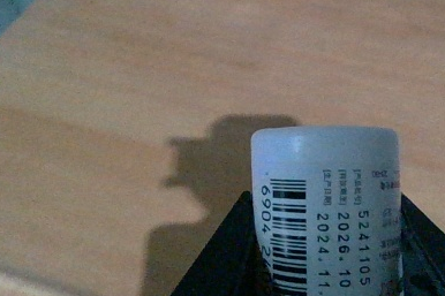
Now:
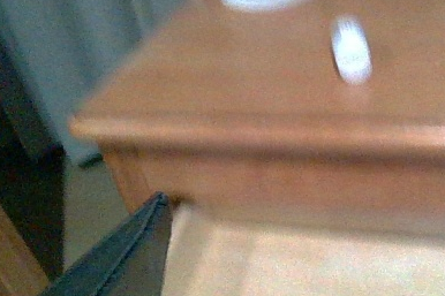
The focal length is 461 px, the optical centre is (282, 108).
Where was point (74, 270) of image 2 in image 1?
on the gripper
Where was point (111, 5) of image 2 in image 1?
out of view
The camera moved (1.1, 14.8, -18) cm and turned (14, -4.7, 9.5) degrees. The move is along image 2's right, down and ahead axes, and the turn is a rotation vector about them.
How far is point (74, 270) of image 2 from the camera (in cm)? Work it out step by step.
In image 1: it moves with the camera, so can't triangulate
Depth ≈ 7.7 cm
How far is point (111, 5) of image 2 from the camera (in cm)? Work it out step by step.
In image 1: out of view, so can't triangulate
Depth ≈ 87.0 cm
